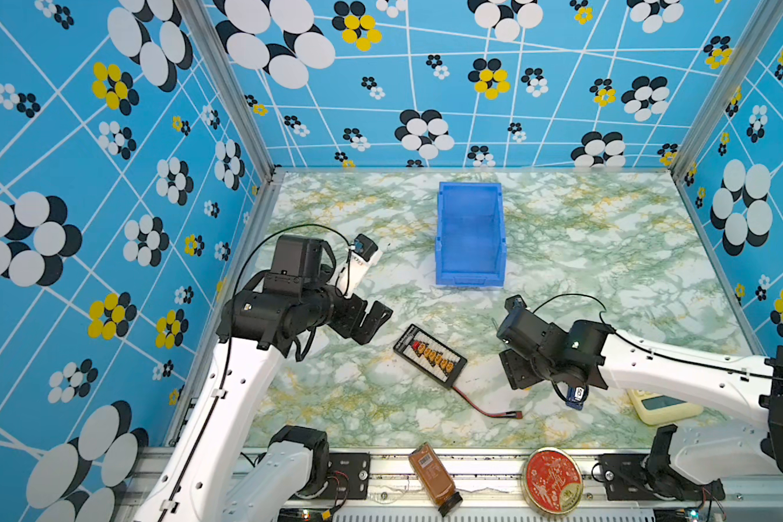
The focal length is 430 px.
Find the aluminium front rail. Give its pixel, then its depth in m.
(495, 504), 0.737 m
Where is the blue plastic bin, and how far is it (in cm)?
(471, 230), 109.5 cm
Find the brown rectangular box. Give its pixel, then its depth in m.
(432, 476), 0.715 m
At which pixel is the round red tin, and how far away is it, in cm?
(552, 481), 71.4 cm
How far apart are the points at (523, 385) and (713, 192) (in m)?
0.752
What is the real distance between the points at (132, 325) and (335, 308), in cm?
41.5
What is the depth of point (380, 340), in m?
0.910
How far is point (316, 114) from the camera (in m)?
1.126
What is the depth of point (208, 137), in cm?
99.8
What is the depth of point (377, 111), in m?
1.103
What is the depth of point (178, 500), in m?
0.386
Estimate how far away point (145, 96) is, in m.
0.774
